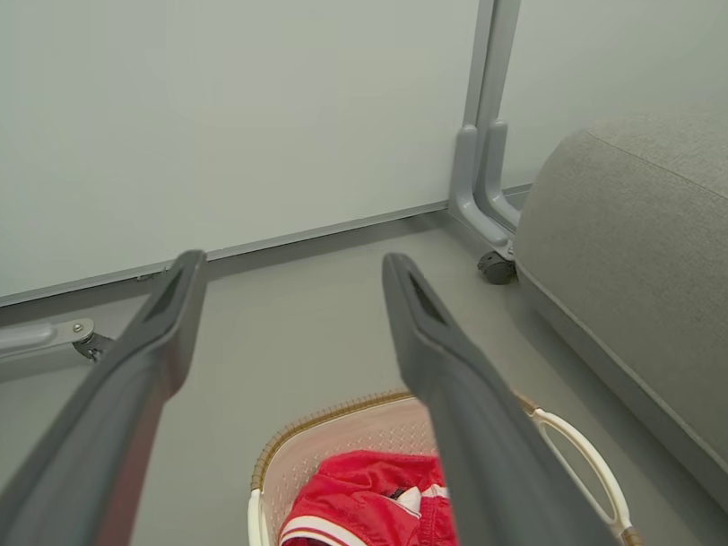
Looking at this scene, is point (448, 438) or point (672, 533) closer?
point (448, 438)

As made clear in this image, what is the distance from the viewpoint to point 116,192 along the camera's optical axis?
0.638 meters

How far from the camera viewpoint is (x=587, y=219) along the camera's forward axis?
1.891 feet

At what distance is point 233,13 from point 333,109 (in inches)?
8.59

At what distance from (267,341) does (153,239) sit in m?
0.266

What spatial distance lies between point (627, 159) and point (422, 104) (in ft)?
1.153

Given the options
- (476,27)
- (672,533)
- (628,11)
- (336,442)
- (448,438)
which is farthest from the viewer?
(628,11)

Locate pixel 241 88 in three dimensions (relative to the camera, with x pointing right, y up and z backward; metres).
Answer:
(-0.184, 0.283, -0.636)

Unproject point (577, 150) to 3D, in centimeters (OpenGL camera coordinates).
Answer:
(26.9, 15.8, -60.4)

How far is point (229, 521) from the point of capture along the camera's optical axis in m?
0.514

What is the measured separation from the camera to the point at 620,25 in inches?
33.96

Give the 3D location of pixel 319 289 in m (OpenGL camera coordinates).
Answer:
(-0.082, -0.030, -0.827)

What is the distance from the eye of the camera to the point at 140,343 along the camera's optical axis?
0.072 metres

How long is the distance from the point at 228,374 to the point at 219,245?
0.241 metres

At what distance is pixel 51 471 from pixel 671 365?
0.584 metres

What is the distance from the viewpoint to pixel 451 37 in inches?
28.99

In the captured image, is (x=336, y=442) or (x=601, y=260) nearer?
(x=336, y=442)

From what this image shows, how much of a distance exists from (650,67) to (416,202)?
1.787 ft

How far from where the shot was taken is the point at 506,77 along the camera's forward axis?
0.827m

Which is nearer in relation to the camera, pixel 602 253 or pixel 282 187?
pixel 602 253

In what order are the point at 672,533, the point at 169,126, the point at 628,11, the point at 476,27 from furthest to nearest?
1. the point at 628,11
2. the point at 476,27
3. the point at 169,126
4. the point at 672,533

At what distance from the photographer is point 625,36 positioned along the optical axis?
0.882m

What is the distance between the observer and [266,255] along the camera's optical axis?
0.901m
